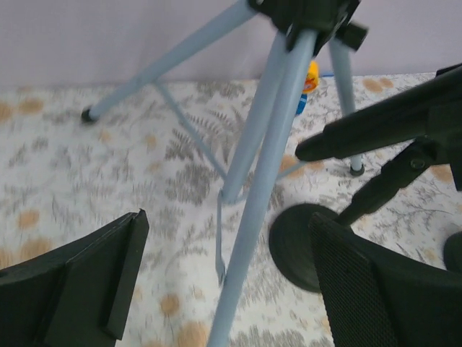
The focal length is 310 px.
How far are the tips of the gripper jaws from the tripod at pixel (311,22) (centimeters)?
10.5 centimeters.
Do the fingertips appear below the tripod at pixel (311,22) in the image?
Yes.
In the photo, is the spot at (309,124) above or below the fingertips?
Above.
